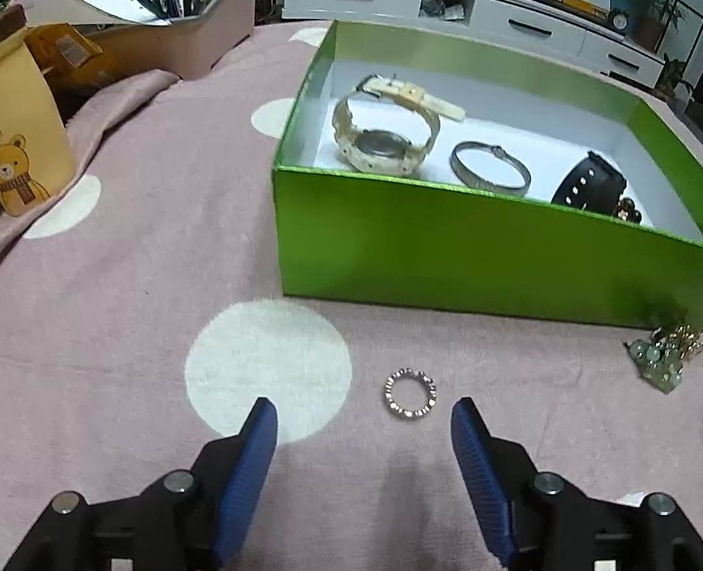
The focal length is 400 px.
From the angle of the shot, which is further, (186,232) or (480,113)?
(480,113)

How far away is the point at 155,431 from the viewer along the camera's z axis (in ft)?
0.47

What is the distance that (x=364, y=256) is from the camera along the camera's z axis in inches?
6.38

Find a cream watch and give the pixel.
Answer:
(384, 126)

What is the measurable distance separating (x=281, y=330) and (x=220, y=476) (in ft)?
0.33

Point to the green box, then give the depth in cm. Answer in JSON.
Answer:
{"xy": [493, 254], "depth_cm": 15.5}

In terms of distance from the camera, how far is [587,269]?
0.515 ft

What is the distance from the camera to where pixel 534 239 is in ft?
0.48

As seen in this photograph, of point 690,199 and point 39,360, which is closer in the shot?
point 39,360

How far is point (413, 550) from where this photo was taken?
0.404 ft

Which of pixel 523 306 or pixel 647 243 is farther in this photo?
pixel 523 306

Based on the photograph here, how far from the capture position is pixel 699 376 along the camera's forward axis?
176 millimetres

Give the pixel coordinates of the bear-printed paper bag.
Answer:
(11, 115)

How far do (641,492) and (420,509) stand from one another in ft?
0.37

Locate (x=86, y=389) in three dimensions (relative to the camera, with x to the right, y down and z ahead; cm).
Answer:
(-12.0, 4.5, 14.7)

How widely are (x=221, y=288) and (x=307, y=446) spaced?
86 millimetres

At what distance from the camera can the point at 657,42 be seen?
1.48m

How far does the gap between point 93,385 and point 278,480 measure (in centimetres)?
9.4

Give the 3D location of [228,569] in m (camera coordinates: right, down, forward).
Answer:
(-0.045, 0.101, 0.113)

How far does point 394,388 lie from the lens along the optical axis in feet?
0.54

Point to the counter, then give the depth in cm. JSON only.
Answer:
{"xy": [101, 346], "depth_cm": 16.2}
